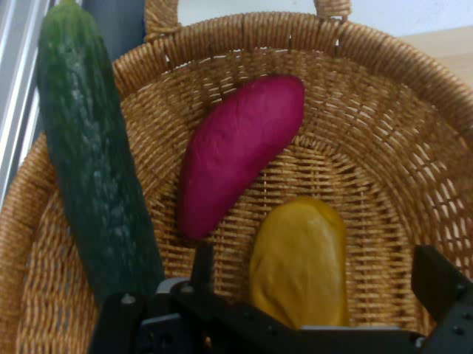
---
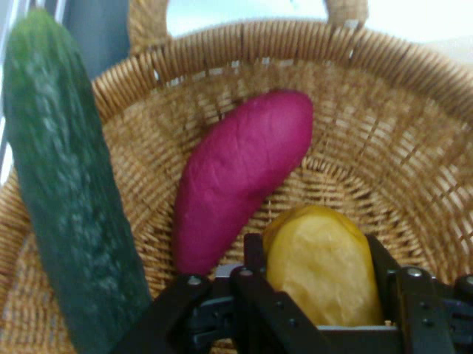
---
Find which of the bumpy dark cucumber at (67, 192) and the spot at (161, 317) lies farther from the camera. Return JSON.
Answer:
{"answer": "bumpy dark cucumber at (67, 192)"}
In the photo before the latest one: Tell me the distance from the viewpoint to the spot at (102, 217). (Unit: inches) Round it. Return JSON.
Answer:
{"answer_in": 8}
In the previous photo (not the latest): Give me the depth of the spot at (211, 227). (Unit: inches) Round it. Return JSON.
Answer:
{"answer_in": 11}
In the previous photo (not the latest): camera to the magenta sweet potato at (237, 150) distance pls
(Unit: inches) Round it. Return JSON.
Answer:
{"answer_in": 10}
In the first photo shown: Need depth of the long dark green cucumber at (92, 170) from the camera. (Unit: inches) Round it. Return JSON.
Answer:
{"answer_in": 8}
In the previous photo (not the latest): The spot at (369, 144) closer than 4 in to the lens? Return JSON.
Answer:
{"answer": false}
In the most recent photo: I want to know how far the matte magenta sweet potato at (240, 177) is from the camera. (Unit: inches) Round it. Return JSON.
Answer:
{"answer_in": 9}
